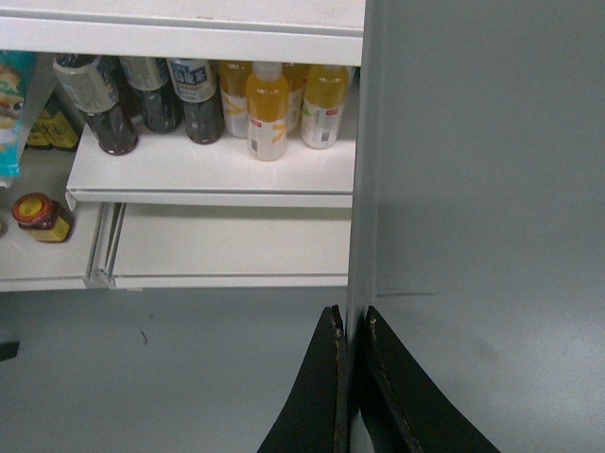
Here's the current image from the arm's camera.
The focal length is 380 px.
Where along the depth axis is the surface at (9,107), counting from the camera (cm)? No need to be exact. Digits only.

53

Looking at this photo, is the surface at (137,213) or the tray seen at (473,189) farther from where the picture was taken?

surface at (137,213)

depth from camera for the surface at (567,377)
(in cm) No need to be exact. Digits only.

11

What depth would a depth sensor at the camera report for the surface at (354,420) (cm)? No need to be exact. Digits only.

8

Report the depth value at the surface at (464,79). (in cm) No need to be exact. Digits only.

13

